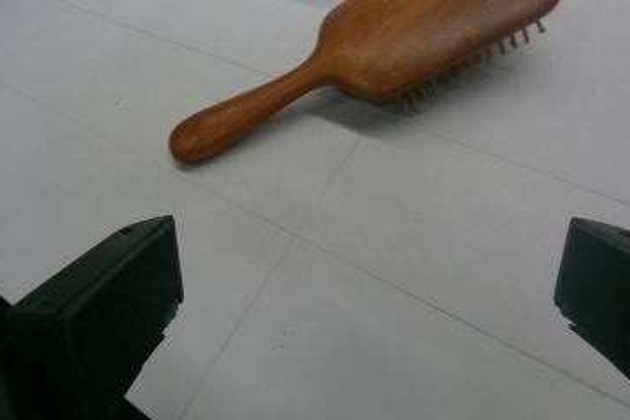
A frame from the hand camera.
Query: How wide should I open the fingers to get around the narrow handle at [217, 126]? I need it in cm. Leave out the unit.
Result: 2.1
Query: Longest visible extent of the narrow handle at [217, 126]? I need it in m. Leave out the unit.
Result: 0.099
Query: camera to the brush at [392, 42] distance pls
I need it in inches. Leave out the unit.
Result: 8.1
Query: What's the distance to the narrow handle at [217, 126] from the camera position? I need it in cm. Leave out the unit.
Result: 22.3
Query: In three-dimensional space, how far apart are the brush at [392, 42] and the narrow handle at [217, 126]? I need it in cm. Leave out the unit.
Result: 11.0
